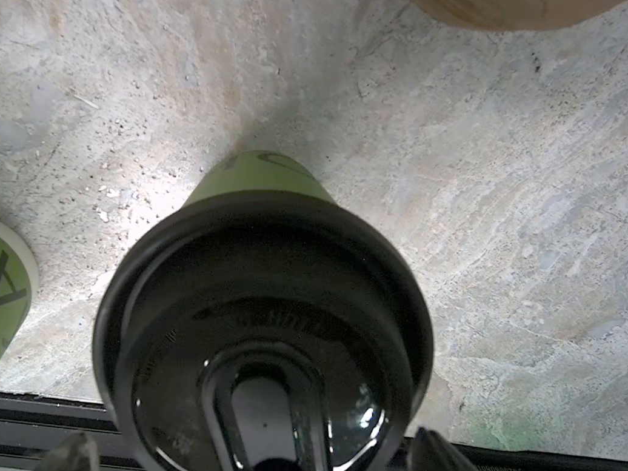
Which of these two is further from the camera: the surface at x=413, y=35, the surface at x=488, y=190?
surface at x=488, y=190
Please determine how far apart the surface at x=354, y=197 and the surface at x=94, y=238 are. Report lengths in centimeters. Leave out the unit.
13.7
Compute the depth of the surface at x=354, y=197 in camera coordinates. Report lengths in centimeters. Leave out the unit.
21.4
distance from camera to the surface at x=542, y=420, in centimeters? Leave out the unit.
29.4
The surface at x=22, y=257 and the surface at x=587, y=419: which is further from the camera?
surface at x=587, y=419
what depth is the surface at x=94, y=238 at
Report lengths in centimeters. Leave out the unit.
19.9
